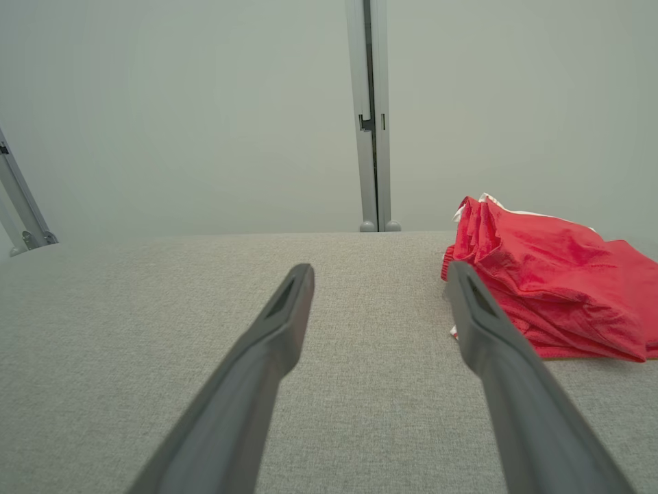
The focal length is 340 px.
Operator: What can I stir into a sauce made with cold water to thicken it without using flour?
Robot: A cornstarch slurry
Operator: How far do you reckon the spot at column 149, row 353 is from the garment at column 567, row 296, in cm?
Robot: Close to 35.5 cm.
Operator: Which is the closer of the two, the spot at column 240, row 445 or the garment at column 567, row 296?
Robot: Closer: the spot at column 240, row 445
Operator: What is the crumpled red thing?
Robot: A piece of red fabric, likely clothing
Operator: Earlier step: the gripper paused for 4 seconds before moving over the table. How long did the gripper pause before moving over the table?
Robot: It paused for 4 seconds.
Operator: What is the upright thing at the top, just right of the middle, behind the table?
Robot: A pale metal frame post with a dark gap
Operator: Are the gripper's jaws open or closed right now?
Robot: The gripper is open.
